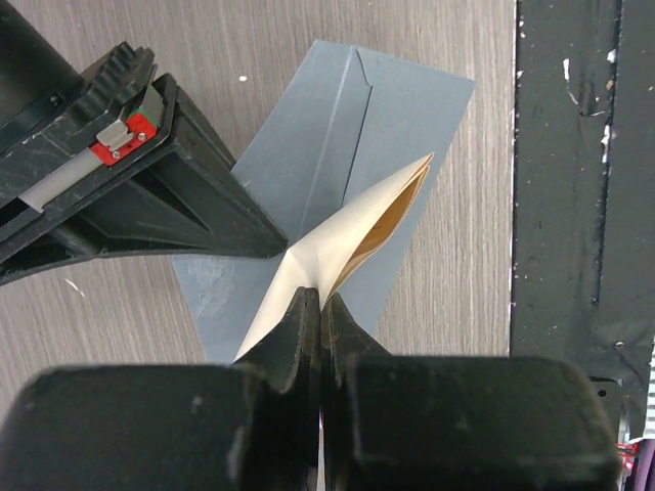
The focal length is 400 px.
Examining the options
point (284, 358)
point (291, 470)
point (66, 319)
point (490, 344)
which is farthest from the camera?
point (66, 319)

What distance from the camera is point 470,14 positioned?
0.864 feet

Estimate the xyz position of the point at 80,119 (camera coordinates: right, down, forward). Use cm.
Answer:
(-7.0, -3.6, 11.3)

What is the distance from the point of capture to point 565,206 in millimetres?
285

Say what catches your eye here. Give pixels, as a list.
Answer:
- slate blue-grey envelope (338, 133)
- folded letter (353, 225)

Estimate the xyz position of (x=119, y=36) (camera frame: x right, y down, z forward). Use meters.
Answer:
(-0.156, -0.158, 0.297)

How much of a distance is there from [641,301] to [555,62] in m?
0.182

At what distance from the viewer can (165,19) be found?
290mm

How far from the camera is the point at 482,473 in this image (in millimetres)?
29

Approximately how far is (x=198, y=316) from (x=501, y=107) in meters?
0.239

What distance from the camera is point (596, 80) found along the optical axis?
26.2 centimetres

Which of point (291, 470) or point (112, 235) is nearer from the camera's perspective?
point (291, 470)

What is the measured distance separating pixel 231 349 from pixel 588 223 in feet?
0.850

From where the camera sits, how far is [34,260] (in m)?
0.153

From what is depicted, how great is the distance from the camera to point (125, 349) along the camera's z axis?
36.9 centimetres

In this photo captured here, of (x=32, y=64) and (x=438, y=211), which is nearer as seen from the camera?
(x=32, y=64)

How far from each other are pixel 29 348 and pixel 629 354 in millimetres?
526

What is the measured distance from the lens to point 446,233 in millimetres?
302
